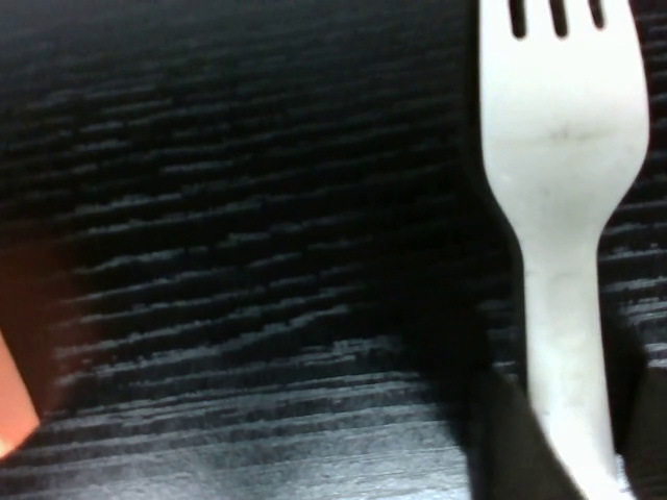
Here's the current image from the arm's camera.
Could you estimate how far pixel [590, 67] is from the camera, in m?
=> approximately 0.110 m
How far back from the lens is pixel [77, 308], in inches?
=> approximately 4.8 in
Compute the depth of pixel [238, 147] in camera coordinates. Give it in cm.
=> approximately 11.5 cm
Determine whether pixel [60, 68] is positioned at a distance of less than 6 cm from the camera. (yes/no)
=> no
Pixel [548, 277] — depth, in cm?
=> approximately 11.6 cm
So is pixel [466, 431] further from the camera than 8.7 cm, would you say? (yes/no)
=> yes
